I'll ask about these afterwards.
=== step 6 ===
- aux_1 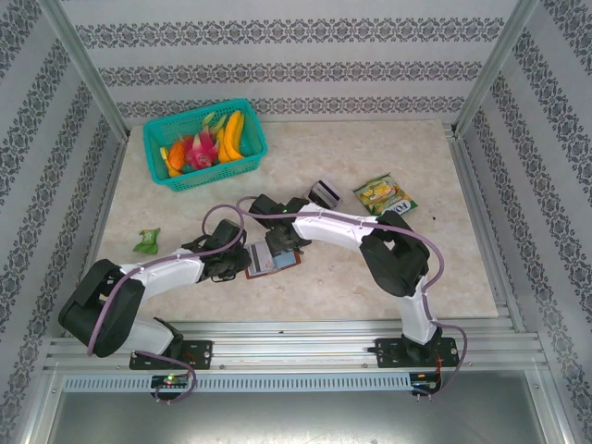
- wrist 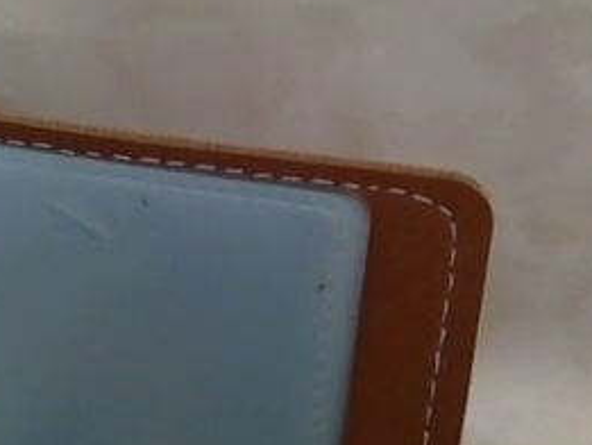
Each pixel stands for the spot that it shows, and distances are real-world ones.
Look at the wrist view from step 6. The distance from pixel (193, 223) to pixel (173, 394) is 0.02 m.
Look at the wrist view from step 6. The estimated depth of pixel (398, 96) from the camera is 0.12 m.
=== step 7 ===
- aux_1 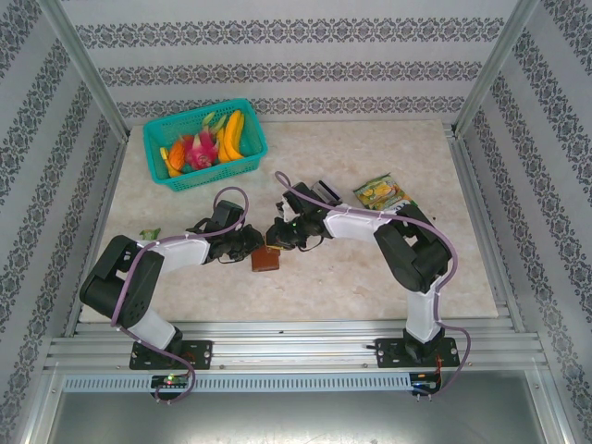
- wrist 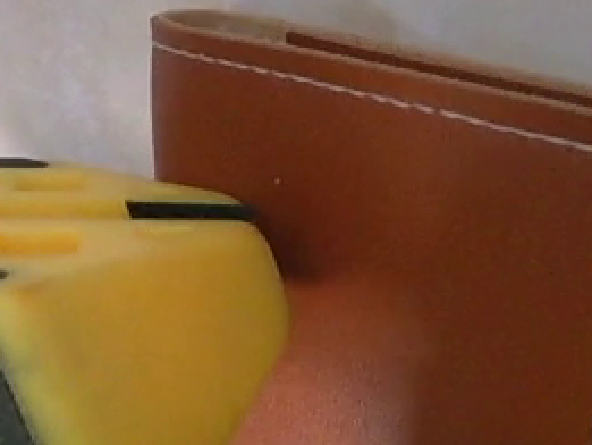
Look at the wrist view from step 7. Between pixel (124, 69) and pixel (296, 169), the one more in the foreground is pixel (296, 169).
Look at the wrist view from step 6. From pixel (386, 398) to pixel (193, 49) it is 0.05 m.
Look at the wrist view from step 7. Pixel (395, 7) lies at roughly 0.11 m from the camera.
